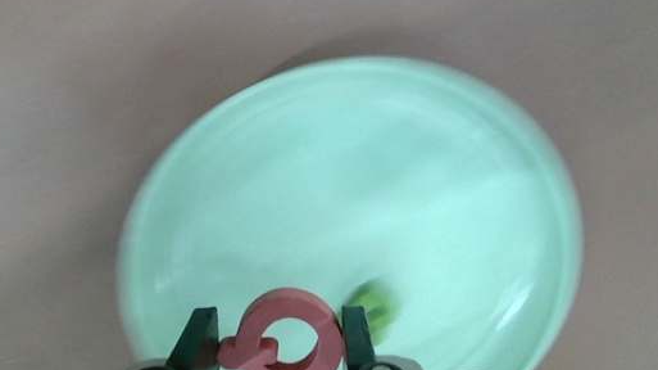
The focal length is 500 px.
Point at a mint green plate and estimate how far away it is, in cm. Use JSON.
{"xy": [343, 174], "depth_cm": 22.5}
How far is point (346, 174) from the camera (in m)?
0.225
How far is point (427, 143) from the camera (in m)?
0.221
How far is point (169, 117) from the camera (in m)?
0.217
